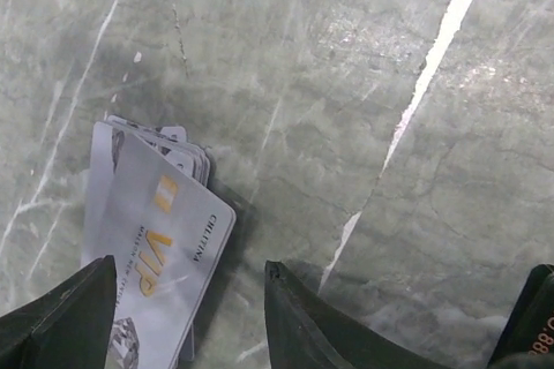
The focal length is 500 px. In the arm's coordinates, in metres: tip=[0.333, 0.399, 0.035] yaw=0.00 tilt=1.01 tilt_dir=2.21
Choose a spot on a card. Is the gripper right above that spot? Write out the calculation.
Card: pixel (166, 224)
Spot straight below the gripper: (216, 263)
Offset right in the picture ≈ -0.021 m
Offset up in the picture ≈ 0.010 m
Picture right, in the arm's axes = (cos(yaw), sin(yaw)) = (cos(0.00), sin(0.00)) = (1.000, 0.000)
Picture up, in the arm's axes = (-sin(yaw), cos(yaw)) = (0.000, 1.000)
Move = offset right × picture right + offset up × picture up = -0.021 × (1.000, 0.000) + 0.010 × (0.000, 1.000) = (-0.021, 0.010) m
Target = tip + move = (0.333, 0.399) + (-0.021, 0.010) = (0.312, 0.409) m
Distance to move = √((-0.021)² + 0.010²) = 0.023 m
Lined up (within 0.02 m)? 0.023 ≥ 0.02, so no
